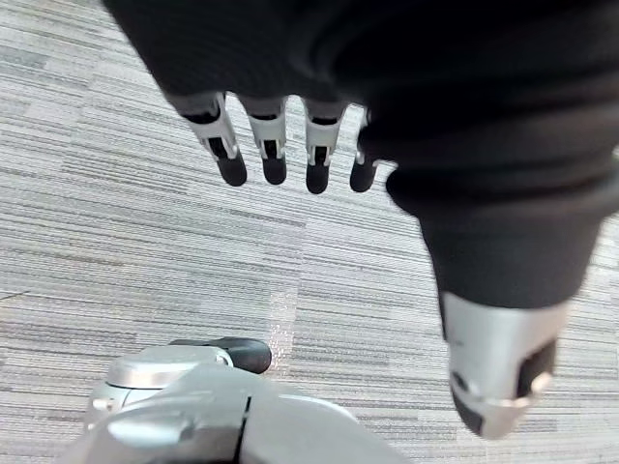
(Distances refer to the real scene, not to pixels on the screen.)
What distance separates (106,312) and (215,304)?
0.191 metres

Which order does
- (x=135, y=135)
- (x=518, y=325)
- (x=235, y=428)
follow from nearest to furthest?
(x=518, y=325)
(x=235, y=428)
(x=135, y=135)

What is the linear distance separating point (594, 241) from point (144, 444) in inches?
6.16

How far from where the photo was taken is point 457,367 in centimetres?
9.8

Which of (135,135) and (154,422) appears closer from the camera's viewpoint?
(154,422)

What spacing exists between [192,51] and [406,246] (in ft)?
2.297

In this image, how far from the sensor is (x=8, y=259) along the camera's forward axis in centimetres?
52.8

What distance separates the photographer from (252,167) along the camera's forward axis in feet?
2.187

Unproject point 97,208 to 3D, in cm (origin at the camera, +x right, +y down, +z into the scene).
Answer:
(-43.6, -6.9, 58.1)

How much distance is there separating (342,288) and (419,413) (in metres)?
0.313

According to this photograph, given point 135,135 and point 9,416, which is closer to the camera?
point 9,416

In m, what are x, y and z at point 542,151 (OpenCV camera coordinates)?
(0.033, -0.013, 0.042)

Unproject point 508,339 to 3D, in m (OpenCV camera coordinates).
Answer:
(0.055, 0.028, 0.084)

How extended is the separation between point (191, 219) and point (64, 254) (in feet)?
0.760

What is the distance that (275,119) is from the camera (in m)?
0.121

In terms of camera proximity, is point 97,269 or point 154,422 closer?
point 154,422

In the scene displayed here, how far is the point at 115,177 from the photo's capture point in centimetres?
60.1

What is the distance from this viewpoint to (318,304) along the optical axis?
631mm

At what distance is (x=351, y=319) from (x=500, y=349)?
572mm

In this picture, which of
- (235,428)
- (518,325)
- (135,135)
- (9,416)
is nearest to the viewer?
(518,325)

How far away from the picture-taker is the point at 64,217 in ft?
1.853

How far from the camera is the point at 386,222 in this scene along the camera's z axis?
70.9cm

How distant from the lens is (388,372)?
2.084ft
